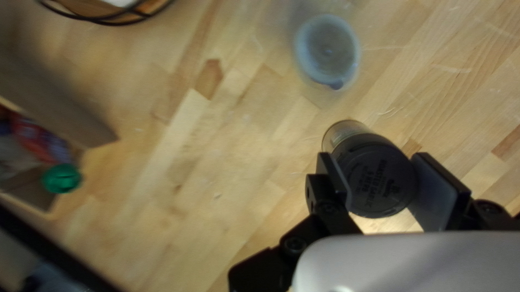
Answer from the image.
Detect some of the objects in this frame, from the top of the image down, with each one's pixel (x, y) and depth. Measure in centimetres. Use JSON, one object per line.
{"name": "clear plastic container", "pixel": [327, 50], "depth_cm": 18.1}
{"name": "red plastic package", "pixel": [33, 137], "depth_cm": 30.6}
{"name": "green bottle cap", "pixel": [64, 178], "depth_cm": 28.3}

